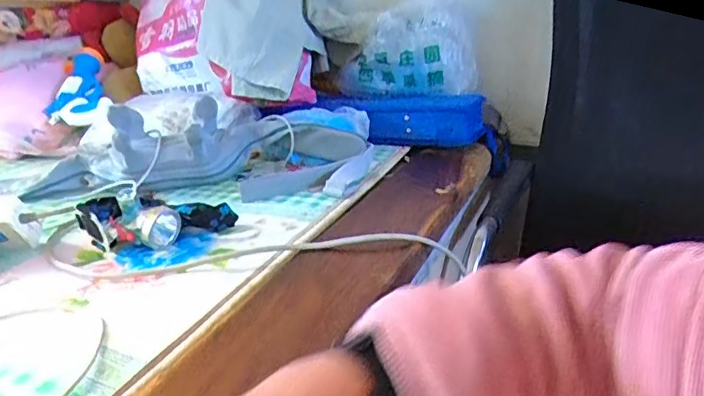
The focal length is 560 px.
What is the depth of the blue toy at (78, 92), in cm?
113.5
